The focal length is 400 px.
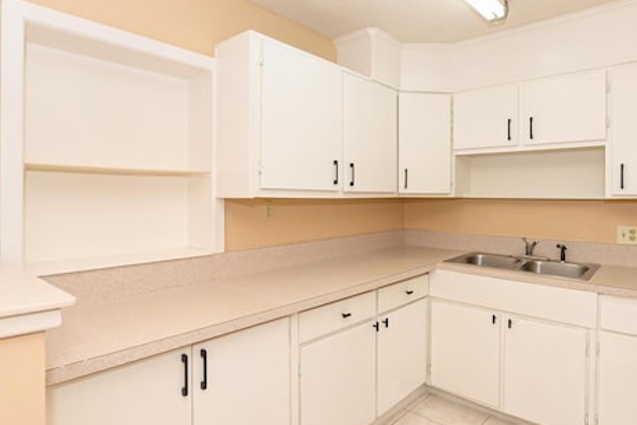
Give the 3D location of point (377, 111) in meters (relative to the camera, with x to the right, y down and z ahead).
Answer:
(0.40, -0.68, 2.63)

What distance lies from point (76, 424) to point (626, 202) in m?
2.97

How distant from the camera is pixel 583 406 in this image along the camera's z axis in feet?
6.61

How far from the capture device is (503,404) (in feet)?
7.50

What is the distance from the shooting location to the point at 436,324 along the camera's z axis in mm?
2561

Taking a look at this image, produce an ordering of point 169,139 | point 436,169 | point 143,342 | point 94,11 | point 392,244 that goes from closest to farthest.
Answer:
point 143,342, point 94,11, point 169,139, point 436,169, point 392,244

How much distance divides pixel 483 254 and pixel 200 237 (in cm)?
203

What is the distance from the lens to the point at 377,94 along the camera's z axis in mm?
2625

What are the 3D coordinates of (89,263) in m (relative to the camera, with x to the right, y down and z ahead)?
(-0.96, 0.21, 1.74)

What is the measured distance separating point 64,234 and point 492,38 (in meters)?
2.77

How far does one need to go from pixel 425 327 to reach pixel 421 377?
318 millimetres

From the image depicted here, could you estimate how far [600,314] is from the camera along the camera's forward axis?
196 cm

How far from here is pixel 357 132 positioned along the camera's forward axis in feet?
8.12

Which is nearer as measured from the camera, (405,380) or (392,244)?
(405,380)

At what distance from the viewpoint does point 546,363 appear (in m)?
2.13

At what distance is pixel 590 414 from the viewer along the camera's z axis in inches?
78.5

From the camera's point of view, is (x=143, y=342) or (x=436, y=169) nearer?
(x=143, y=342)

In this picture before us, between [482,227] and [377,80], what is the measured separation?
1.39m

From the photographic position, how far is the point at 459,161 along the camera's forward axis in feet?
9.50

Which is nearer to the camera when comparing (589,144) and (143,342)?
(143,342)

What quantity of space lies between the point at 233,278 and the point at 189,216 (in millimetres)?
422

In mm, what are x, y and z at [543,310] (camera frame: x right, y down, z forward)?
(1254, 545, 2136)

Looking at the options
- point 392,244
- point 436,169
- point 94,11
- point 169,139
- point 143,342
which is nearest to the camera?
point 143,342
